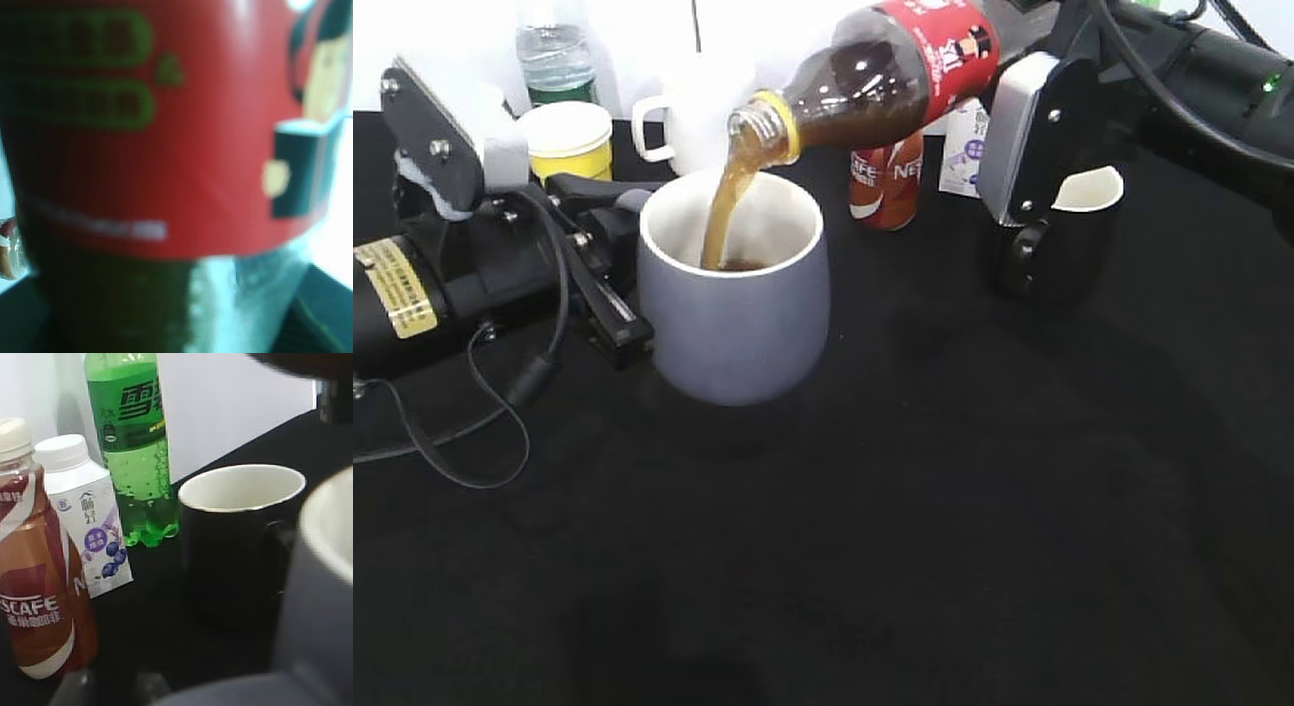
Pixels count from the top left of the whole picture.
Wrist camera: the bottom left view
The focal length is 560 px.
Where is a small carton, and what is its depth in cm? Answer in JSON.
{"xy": [90, 512], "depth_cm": 41.3}
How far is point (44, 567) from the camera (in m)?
0.32
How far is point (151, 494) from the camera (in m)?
0.49
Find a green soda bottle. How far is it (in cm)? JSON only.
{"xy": [128, 432], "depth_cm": 45.8}
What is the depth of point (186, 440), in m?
0.64
